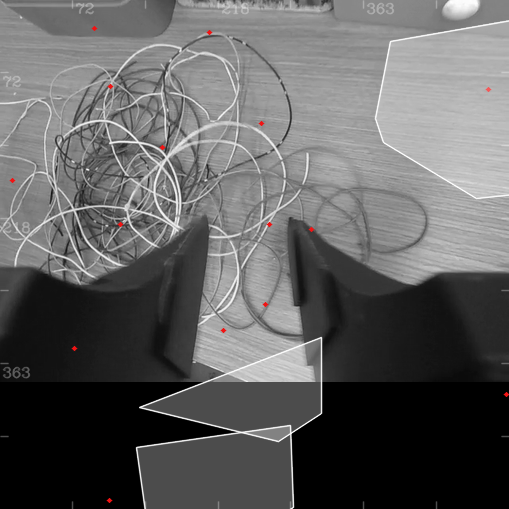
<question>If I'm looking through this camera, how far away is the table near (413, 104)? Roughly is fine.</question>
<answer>25 centimeters</answer>
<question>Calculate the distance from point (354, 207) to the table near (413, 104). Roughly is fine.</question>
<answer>10 centimeters</answer>
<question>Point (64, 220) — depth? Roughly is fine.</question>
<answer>33 centimeters</answer>
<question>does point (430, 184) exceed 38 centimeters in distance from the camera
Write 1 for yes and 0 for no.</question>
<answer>0</answer>
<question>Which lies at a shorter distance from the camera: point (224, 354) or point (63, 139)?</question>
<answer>Point (224, 354)</answer>
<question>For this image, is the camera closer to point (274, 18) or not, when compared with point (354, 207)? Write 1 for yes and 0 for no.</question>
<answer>0</answer>
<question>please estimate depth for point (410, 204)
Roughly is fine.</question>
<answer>24 centimeters</answer>
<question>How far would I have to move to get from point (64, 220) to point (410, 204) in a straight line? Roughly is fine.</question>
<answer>34 centimeters</answer>
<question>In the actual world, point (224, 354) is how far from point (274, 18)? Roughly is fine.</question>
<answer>31 centimeters</answer>
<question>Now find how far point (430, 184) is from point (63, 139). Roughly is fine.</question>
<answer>35 centimeters</answer>
